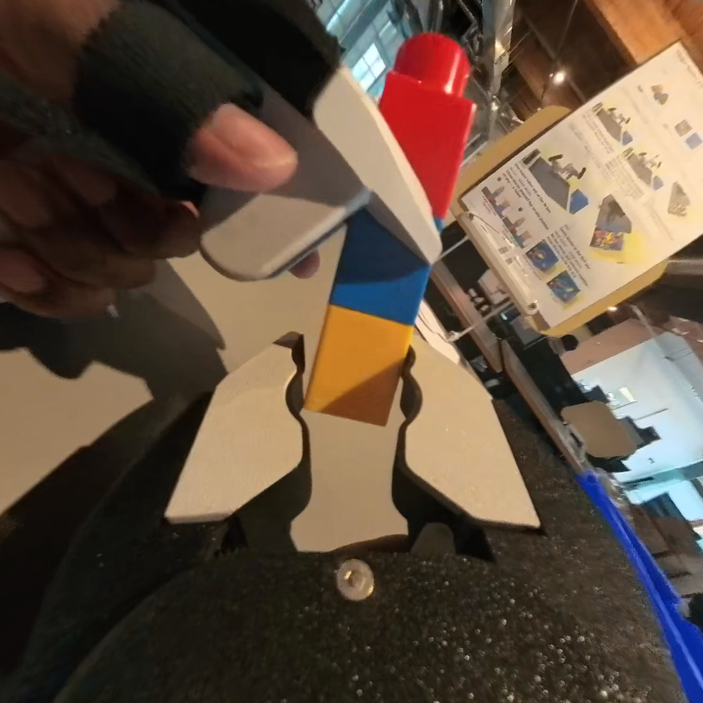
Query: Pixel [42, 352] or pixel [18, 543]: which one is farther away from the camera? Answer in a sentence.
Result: Pixel [42, 352] sits farther back.
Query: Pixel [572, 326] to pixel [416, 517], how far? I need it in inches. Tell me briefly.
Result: approx 24.2 inches
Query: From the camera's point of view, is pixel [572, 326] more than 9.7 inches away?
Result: Yep
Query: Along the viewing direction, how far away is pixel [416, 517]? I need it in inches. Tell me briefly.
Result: Approximately 2.9 inches.
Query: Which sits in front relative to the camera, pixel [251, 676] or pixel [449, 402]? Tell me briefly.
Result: pixel [251, 676]
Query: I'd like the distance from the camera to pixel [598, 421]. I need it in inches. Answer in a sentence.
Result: I'd estimate 67.2 inches.
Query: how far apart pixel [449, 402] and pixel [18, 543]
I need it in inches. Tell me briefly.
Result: Somewhere around 5.0 inches.
